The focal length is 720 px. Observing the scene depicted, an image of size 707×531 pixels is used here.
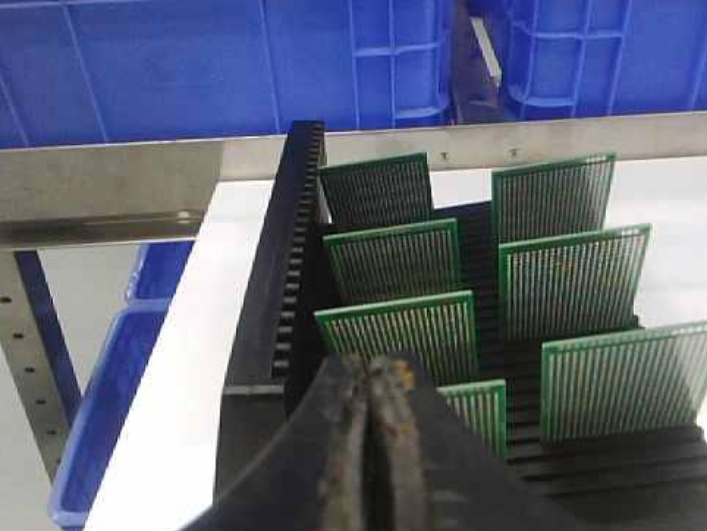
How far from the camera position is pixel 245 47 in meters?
0.534

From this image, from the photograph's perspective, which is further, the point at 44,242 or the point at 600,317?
the point at 44,242

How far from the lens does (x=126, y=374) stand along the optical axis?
998 millimetres

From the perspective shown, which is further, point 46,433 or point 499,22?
point 46,433

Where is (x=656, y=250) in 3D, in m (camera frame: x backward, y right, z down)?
(-0.464, 0.196, -0.010)

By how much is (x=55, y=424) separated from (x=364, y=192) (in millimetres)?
679

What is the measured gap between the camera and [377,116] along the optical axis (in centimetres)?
57.4

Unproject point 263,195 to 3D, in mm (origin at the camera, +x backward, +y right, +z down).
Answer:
(-567, -71, -55)

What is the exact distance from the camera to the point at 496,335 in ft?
1.159

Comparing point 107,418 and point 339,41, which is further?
point 107,418

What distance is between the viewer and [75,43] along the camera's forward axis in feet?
1.731

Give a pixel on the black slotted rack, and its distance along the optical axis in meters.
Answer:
[277, 270], 0.293 meters

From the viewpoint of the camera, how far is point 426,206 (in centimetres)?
40.8

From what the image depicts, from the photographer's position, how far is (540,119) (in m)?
0.577

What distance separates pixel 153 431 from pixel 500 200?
20.8 centimetres

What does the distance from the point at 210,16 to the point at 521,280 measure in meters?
0.329

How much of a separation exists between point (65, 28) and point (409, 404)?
0.509 metres

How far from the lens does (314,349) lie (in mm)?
290
